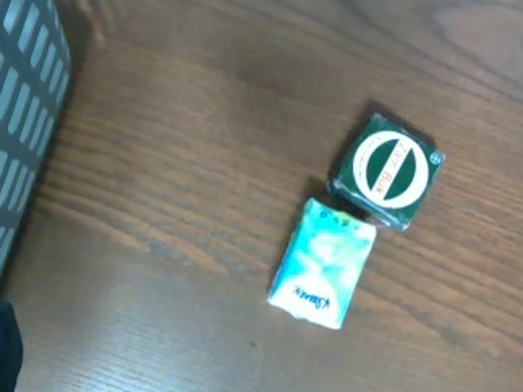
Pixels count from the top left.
As viewed by the camera, the gripper fingers sit, relative to the teal pack seen at (324, 264), on the left.
For the round green tin seen at (392, 167) versus the teal pack seen at (324, 264) in the camera frame, the vertical direction is up.
To avoid the round green tin seen at (392, 167), the gripper should sidestep left.
